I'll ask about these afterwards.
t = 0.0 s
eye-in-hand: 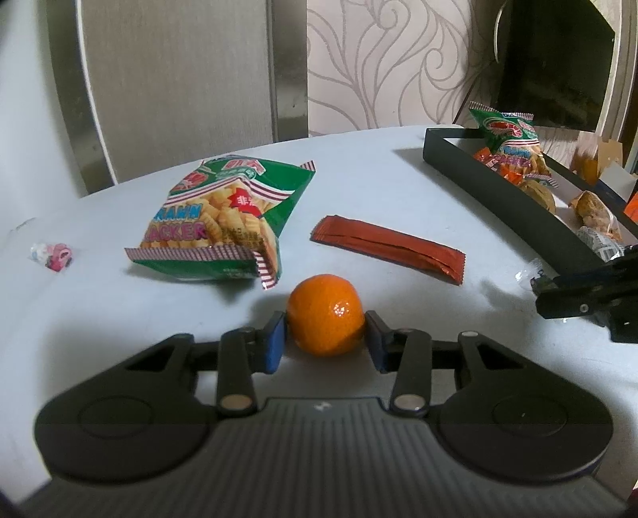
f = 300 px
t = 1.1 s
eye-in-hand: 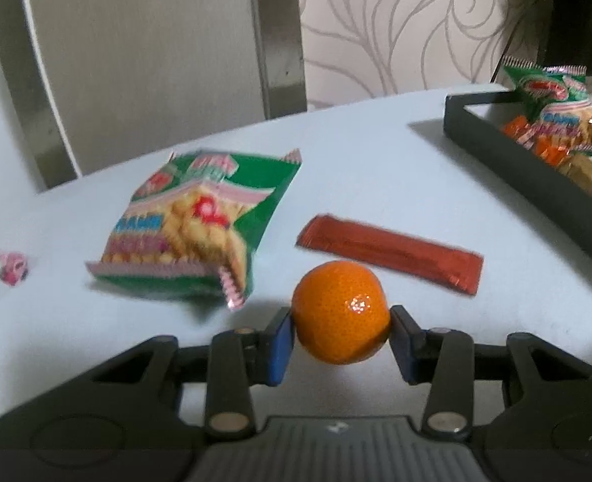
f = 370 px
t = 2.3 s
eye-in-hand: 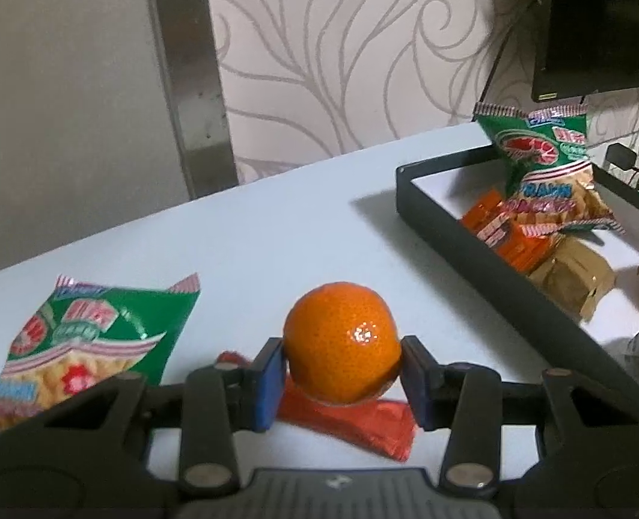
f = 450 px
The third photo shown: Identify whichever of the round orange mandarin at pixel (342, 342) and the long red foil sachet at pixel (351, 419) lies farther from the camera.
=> long red foil sachet
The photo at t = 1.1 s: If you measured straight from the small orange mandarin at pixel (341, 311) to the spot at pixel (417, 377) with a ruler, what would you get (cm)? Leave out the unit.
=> 3.6
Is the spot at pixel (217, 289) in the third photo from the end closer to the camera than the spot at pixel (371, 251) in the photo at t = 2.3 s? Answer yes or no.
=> yes
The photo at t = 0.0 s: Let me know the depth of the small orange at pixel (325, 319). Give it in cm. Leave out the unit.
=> 12.6
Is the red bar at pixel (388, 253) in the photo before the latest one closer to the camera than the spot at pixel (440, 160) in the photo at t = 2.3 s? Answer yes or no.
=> yes
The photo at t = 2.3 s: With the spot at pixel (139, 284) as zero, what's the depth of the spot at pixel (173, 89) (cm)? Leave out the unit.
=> 7.9
